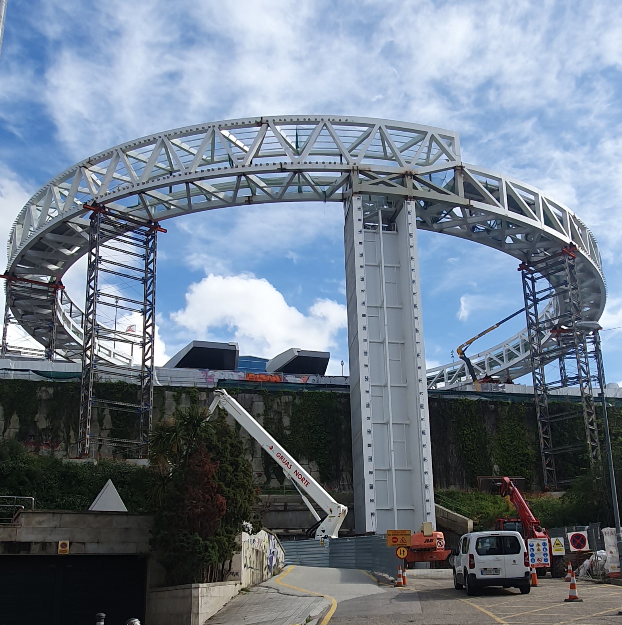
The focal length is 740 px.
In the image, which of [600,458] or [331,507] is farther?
[600,458]

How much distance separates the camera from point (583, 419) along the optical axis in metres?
52.1

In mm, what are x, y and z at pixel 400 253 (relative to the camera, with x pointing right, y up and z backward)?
(5774, 3793, -47383)

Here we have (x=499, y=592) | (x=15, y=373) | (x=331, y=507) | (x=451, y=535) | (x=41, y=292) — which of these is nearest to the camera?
(x=499, y=592)

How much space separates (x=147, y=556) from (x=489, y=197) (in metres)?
34.4

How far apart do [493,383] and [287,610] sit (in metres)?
55.9

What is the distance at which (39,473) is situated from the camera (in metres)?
34.8

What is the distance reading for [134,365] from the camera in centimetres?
6250

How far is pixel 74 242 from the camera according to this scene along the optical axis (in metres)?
53.2

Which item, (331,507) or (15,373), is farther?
(15,373)

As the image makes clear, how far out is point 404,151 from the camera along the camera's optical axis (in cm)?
5144

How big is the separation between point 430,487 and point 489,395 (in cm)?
1594

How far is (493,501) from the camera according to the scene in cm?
4472

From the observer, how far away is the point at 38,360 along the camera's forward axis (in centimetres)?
5540

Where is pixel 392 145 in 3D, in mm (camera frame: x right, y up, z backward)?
(5430, 11156, -49124)

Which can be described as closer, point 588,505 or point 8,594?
point 8,594

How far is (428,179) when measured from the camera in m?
49.3

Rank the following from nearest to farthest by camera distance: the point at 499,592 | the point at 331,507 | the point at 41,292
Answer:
the point at 499,592 → the point at 331,507 → the point at 41,292

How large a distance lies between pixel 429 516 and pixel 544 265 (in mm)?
23550

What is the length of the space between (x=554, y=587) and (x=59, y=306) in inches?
1914

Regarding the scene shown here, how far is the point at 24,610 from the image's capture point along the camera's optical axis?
956 inches

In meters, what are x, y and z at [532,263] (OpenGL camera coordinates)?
(16.63, 3.71, -55.31)

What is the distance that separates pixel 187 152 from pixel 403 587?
3454 centimetres
